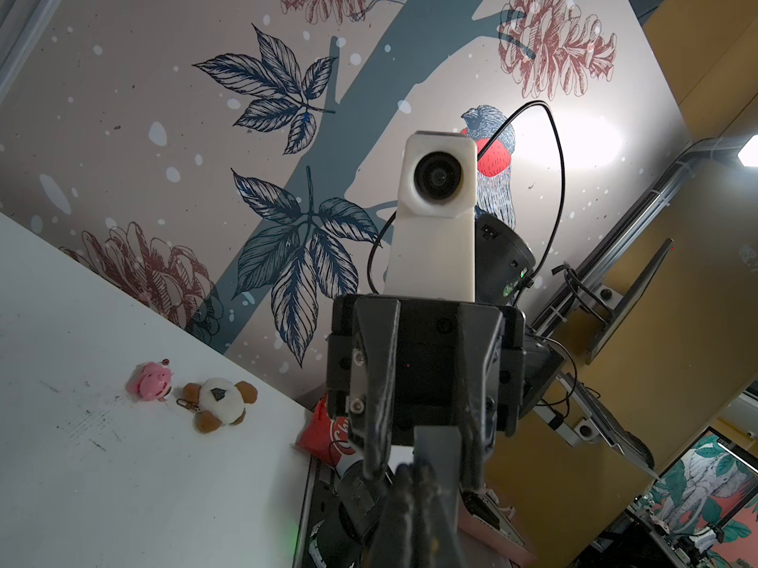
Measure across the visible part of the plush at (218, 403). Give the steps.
Real span ~ 6.7 cm
Endpoints: (213, 378), (224, 425)
Span in pixels = sqrt((224 - 213)**2 + (425 - 378)**2) = 48 px
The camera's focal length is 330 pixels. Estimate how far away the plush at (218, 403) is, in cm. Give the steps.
Depth = focal length * real span / span in pixels = 330 * 6.7 / 48 = 46.1 cm
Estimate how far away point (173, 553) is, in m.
0.34
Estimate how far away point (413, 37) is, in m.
0.55
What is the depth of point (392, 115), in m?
0.58
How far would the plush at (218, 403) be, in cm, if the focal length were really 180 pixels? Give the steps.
Depth = focal length * real span / span in pixels = 180 * 6.7 / 48 = 25.1 cm
